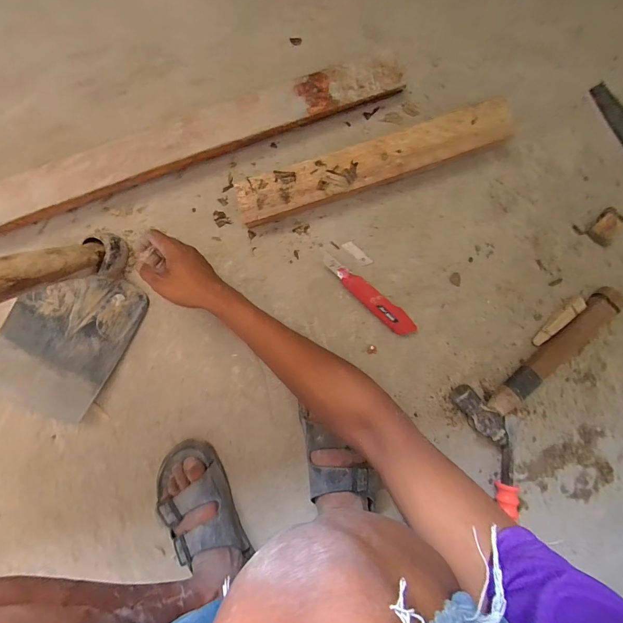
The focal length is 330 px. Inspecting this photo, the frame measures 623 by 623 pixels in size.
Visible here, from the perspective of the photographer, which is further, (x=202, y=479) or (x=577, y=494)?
(x=577, y=494)

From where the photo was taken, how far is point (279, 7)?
46.4 centimetres

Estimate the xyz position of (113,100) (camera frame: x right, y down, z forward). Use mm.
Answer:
(-296, -313, 490)

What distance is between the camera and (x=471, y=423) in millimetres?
532

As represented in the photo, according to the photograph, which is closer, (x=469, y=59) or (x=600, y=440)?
(x=469, y=59)

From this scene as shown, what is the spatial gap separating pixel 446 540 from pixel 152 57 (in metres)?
0.687

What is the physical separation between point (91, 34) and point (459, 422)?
0.809 meters

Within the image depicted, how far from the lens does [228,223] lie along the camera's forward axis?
0.503m

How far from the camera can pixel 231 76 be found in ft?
1.545

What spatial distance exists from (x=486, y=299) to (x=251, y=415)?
0.416m

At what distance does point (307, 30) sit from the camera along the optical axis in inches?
18.76

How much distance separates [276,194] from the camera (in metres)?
0.470

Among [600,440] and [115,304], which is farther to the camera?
[600,440]

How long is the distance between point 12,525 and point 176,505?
0.282 meters

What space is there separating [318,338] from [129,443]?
0.342 meters

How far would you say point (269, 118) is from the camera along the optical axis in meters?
0.465

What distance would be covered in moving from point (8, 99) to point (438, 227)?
2.175 feet

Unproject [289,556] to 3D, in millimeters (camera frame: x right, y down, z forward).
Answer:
(-9, 101, 135)

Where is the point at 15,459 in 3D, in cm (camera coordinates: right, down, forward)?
(-46.3, 23.2, 50.2)

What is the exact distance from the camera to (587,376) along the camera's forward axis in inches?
21.48

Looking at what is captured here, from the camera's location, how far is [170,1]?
0.474 meters
